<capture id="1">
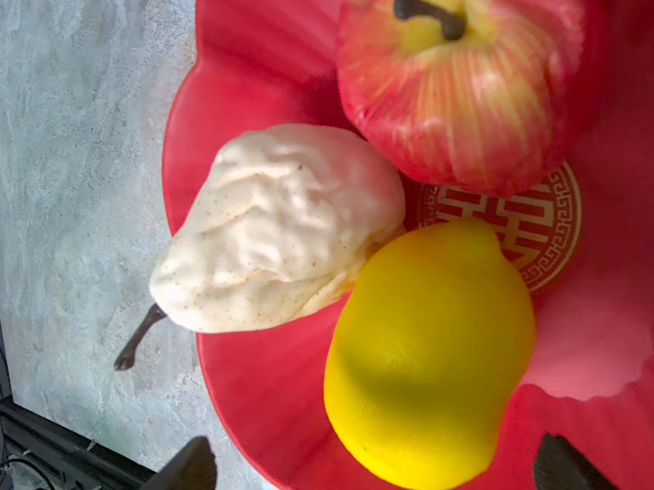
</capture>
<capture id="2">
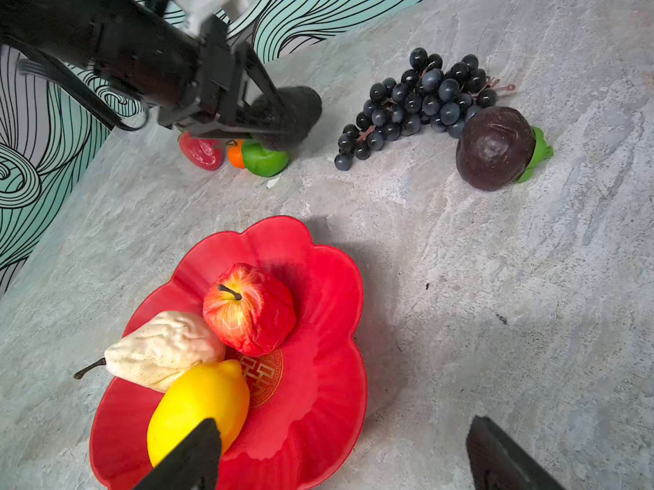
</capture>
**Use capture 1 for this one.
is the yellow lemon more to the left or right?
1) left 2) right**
2) right

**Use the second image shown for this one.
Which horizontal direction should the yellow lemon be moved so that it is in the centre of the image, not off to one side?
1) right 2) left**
1) right

